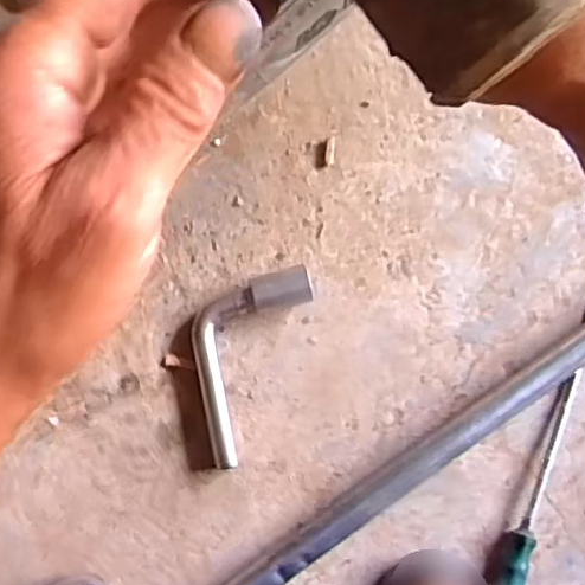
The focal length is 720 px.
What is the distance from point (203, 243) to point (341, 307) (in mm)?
150

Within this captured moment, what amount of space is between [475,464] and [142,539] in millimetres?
339

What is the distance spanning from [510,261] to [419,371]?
0.158m

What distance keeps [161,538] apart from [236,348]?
19.1cm

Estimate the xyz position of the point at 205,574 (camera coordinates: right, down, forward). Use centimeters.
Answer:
(-8.2, 26.6, 65.4)

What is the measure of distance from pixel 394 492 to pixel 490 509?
0.120 metres

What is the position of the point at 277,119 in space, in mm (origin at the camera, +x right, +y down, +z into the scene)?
(-16, -170, 723)

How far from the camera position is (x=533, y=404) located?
2.417 feet

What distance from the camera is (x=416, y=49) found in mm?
212

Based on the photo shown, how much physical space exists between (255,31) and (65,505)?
56.0 centimetres

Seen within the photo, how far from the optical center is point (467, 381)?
73.0cm

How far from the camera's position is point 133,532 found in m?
0.651

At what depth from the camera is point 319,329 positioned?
70.8cm

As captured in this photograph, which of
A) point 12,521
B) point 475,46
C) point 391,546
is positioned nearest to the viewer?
point 475,46

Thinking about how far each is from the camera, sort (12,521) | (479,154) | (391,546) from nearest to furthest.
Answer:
(12,521)
(391,546)
(479,154)

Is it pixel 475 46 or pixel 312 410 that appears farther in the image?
pixel 312 410

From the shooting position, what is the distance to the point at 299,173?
716 mm

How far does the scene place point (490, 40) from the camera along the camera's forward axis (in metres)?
0.196

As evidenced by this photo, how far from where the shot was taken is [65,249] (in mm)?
173

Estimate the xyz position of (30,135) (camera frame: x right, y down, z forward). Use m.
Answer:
(-0.064, -0.038, 0.174)

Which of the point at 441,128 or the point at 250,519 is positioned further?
the point at 441,128

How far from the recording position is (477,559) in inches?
27.76

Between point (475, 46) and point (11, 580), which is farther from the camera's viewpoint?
point (11, 580)
